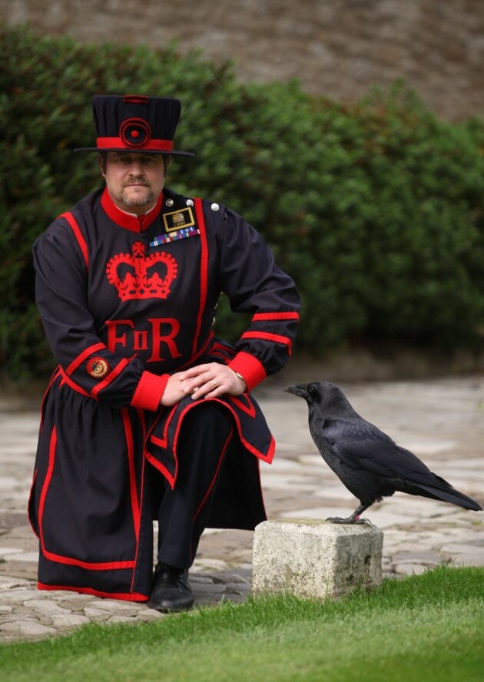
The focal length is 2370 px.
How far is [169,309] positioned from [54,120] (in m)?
8.63

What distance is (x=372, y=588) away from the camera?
7.72 metres

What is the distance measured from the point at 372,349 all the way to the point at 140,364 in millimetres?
16586

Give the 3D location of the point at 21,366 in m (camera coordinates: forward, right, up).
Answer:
(16.92, -1.58, -0.18)

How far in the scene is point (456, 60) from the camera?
3191 centimetres

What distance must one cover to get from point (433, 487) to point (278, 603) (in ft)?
2.18

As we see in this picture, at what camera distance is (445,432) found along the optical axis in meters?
16.2

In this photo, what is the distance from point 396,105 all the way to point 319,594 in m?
18.9

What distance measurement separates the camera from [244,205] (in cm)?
1941

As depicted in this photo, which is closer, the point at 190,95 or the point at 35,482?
the point at 35,482

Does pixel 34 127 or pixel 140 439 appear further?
pixel 34 127

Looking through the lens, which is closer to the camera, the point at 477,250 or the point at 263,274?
the point at 263,274

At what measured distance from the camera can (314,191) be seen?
20766 mm

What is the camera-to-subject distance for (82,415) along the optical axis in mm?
8195

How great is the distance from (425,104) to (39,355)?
44.7 ft

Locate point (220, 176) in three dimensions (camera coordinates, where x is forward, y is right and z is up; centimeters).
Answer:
(1872, -17, 130)

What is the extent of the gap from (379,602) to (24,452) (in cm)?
687

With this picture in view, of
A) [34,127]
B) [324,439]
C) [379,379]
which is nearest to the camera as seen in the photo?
[324,439]

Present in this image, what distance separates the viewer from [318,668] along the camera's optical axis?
5.77 metres

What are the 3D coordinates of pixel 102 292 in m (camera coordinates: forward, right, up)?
(8.14, -0.48, 0.16)

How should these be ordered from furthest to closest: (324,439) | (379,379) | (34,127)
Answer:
(379,379), (34,127), (324,439)

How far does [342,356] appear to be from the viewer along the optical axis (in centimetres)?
2336

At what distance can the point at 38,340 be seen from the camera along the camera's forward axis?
16906mm
